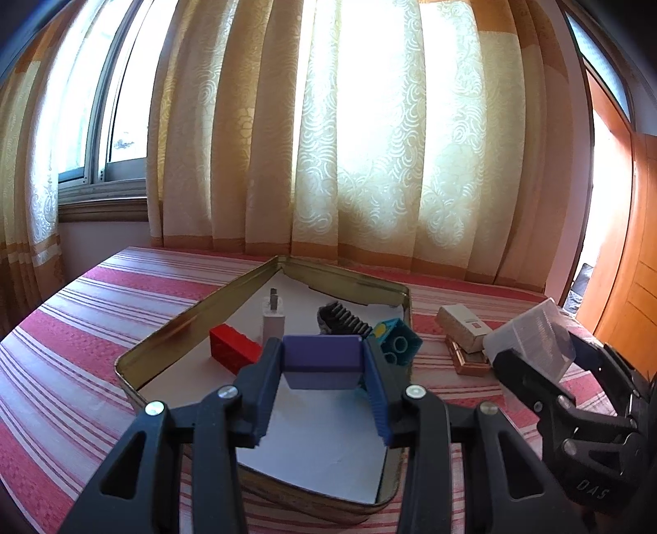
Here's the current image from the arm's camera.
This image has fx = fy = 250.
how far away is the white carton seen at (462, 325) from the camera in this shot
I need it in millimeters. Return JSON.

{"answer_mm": 265}

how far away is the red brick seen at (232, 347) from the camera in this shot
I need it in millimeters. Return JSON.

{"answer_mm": 193}

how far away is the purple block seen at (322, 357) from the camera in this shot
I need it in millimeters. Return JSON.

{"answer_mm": 107}

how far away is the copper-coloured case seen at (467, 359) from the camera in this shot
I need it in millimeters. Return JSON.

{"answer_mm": 247}

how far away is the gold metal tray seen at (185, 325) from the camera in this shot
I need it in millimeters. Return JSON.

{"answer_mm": 201}

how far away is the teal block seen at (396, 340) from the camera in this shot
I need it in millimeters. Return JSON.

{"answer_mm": 185}

